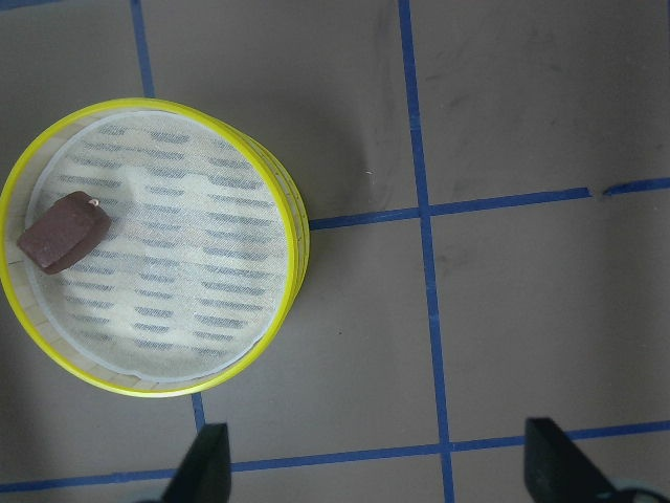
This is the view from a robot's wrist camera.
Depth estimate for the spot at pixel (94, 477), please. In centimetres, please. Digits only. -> 50.4
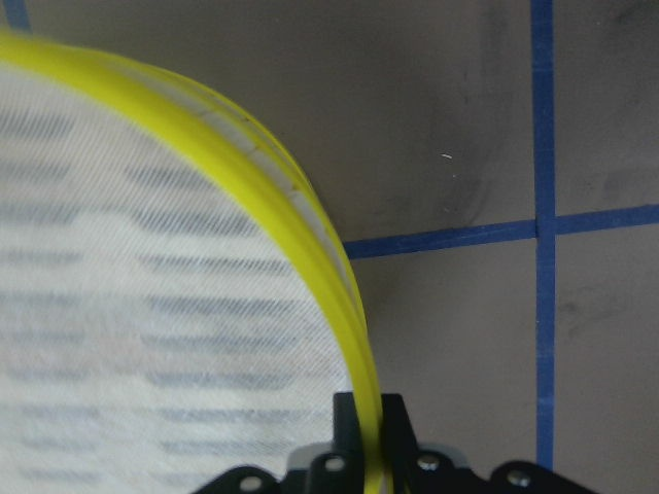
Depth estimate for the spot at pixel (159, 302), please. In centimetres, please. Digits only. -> 15.6
